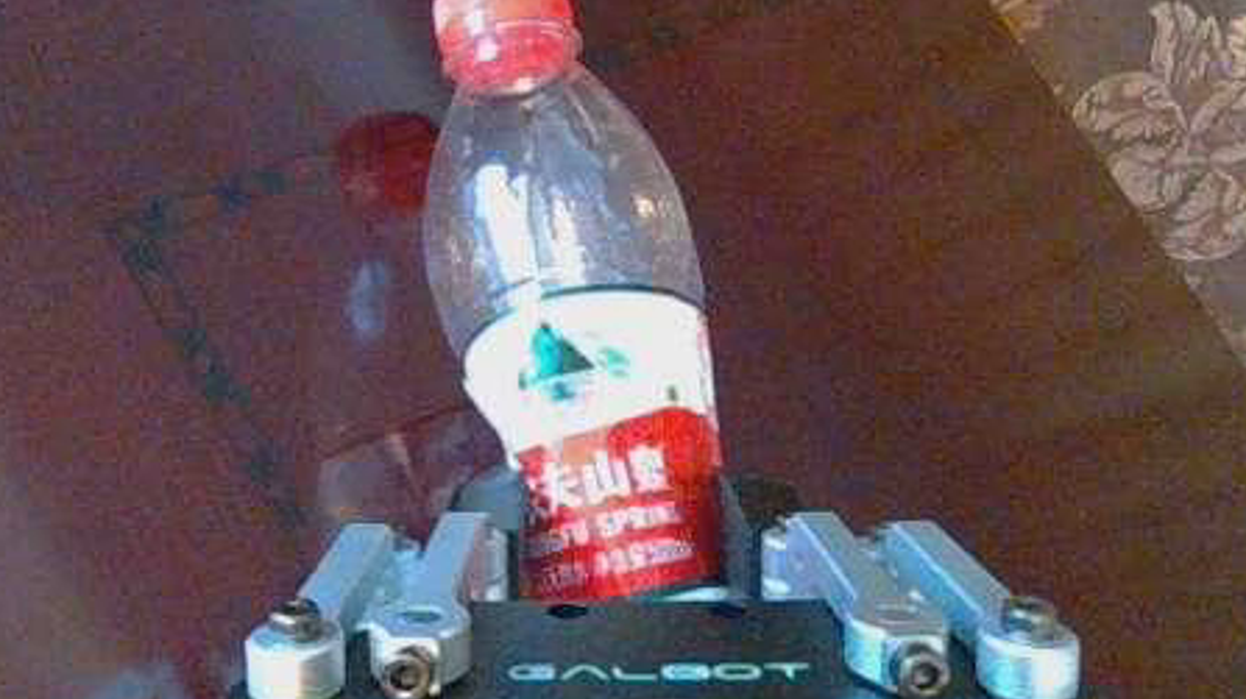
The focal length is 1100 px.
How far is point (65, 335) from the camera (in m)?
0.216
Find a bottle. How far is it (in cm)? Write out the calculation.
Location: (567, 282)
Edges: (439, 310), (691, 248)
Size in pixels = √((691 − 439)² + (310 − 248)²) = 260 px
True size ≈ 5.2 cm
Distance from the camera = focal length × true size ÷ size in pixels = 1100 × 5.2 ÷ 260 = 22.0 cm
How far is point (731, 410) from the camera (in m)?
0.297
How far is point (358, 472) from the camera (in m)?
0.234
